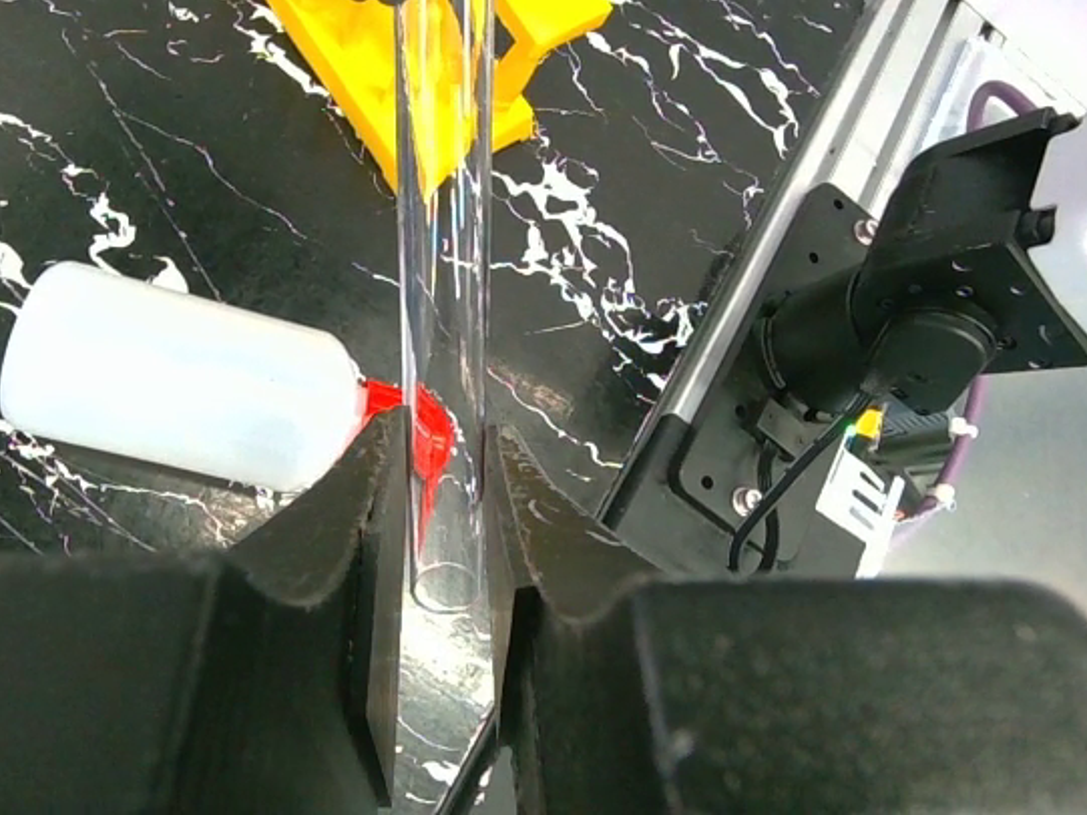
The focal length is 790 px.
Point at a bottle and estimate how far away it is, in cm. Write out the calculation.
Location: (121, 364)
Edge pixels: (163, 462), (208, 301)
Apparent span = sqrt((208 - 163)^2 + (462 - 301)^2) = 167 px
Physical span: about 5.5 cm
Distance = focal length * physical span / apparent span = 790 * 5.5 / 167 = 26.0 cm
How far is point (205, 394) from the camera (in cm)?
25.3
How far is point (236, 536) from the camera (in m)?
0.293
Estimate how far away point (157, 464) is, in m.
0.290
